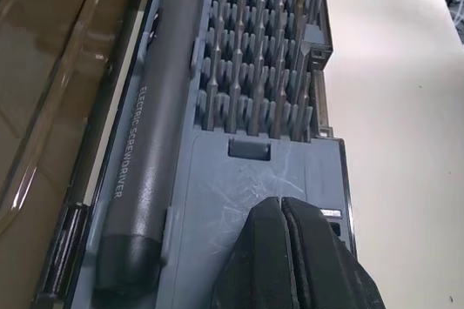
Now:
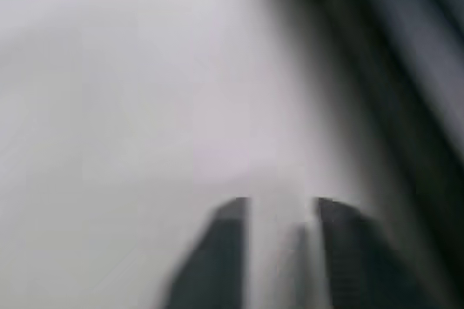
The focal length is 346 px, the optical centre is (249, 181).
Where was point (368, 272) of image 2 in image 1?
on the gripper
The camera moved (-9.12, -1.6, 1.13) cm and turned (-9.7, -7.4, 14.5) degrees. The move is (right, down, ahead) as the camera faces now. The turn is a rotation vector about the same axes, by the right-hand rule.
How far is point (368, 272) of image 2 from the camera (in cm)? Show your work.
Same point in image 1: it moves with the camera, so can't triangulate
Estimated depth: about 6.4 cm
